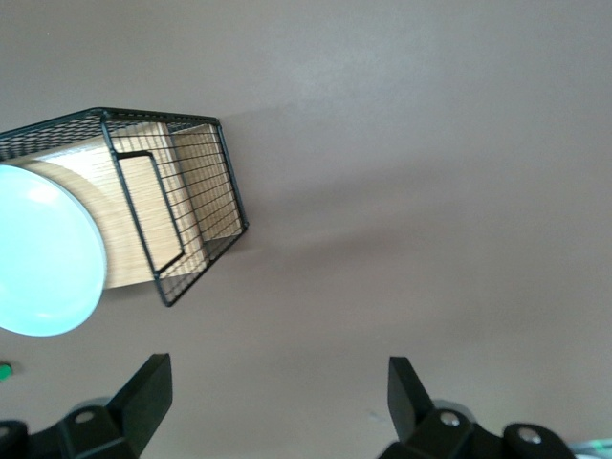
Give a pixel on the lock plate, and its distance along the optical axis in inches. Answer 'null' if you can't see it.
null
